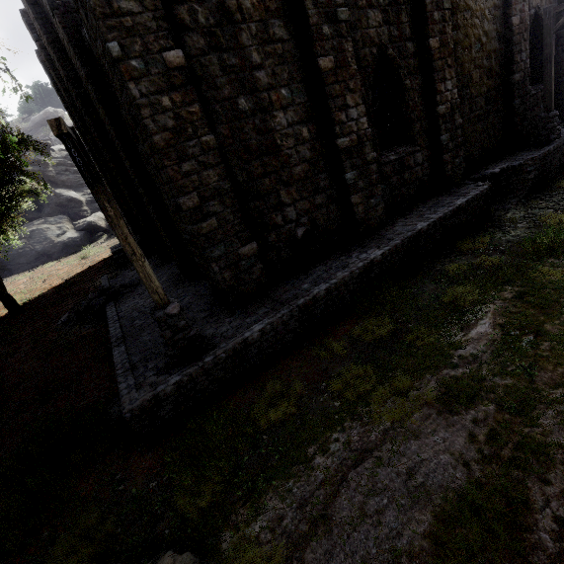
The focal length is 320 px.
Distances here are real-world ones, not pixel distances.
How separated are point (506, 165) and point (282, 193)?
943 centimetres

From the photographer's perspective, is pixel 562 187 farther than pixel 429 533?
Yes

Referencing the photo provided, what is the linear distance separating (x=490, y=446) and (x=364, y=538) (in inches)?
78.0

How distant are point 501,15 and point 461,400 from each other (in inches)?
613

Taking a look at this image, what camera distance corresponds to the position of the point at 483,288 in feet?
23.5

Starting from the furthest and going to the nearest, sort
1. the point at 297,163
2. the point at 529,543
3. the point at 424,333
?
the point at 297,163 > the point at 424,333 > the point at 529,543

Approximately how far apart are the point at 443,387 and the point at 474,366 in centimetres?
71

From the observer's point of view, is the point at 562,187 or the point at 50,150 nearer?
the point at 562,187

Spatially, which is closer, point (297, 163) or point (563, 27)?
point (297, 163)

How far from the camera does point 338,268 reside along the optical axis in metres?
8.78

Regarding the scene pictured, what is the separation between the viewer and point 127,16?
619cm

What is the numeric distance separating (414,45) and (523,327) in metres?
9.63

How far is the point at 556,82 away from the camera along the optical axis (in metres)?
15.2

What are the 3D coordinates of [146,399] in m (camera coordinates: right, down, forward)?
(-2.53, 2.22, 6.02)

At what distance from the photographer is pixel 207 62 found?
286 inches

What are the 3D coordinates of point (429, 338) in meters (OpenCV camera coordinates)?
(2.95, 1.13, 6.19)

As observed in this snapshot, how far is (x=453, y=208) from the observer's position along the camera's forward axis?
969cm

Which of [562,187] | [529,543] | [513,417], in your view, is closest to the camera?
[529,543]

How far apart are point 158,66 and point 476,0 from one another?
12.2 metres

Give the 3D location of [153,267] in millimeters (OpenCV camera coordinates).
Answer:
(-6707, -760, 16890)

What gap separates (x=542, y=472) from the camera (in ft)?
11.4

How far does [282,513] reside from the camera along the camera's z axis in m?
4.04

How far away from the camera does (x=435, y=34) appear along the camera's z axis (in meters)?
10.2
